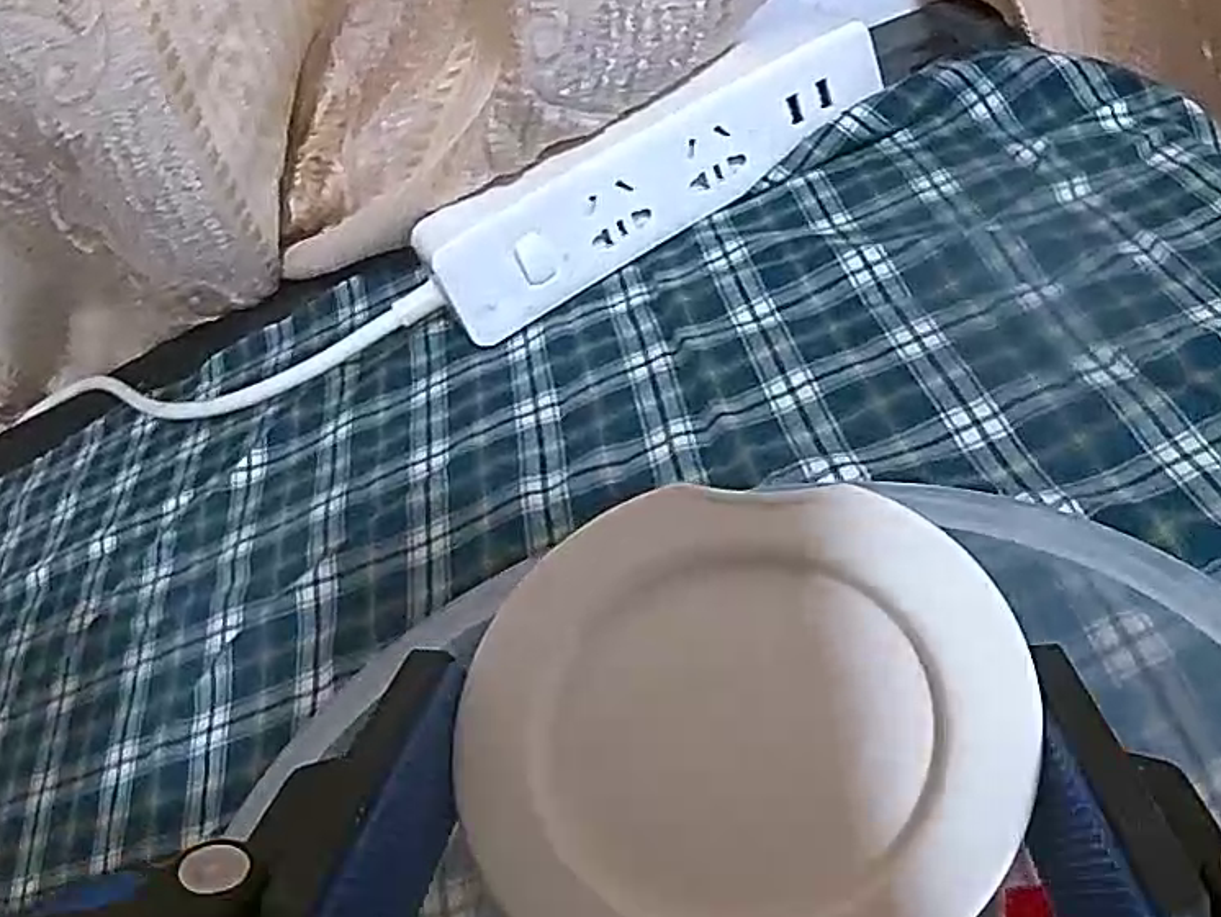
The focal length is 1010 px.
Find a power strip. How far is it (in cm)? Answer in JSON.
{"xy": [513, 251], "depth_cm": 33.7}
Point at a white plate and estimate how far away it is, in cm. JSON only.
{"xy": [750, 732], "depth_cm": 10.5}
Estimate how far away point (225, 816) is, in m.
0.22
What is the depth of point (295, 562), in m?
0.29
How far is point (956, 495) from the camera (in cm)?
19.3
